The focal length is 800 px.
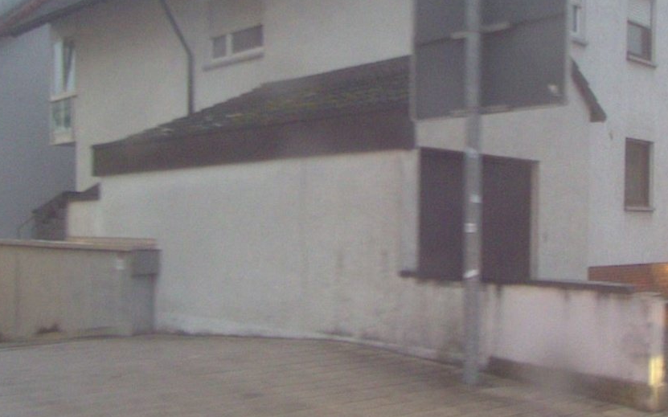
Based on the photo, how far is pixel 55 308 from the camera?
13352 mm

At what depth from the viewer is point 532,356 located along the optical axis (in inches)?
290

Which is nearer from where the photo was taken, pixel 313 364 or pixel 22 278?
pixel 313 364

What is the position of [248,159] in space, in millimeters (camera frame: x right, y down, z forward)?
(-1102, -608, 10295)

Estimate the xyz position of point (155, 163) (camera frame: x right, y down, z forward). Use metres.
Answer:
(-2.62, -0.63, 11.69)

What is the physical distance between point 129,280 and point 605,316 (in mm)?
7101

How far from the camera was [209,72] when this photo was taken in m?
16.6

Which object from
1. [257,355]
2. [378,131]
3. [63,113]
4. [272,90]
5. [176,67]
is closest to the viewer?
[257,355]

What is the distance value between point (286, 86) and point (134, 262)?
3980 mm

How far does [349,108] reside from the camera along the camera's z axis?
8920 millimetres

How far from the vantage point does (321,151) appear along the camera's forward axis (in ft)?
30.7

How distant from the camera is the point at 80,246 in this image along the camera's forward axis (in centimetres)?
1268

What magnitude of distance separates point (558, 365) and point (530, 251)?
11.6 ft

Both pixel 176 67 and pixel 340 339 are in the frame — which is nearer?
pixel 340 339

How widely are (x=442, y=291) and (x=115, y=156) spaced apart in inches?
255

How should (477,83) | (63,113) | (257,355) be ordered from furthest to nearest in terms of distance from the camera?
(63,113)
(257,355)
(477,83)

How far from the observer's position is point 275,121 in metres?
9.87

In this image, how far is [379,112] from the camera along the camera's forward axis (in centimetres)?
869

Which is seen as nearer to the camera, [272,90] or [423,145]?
[423,145]

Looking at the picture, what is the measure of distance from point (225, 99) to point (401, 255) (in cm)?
676

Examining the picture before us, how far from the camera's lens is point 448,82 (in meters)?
7.72

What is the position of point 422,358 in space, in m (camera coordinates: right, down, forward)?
(0.91, 1.49, 8.17)

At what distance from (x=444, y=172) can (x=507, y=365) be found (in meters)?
2.47
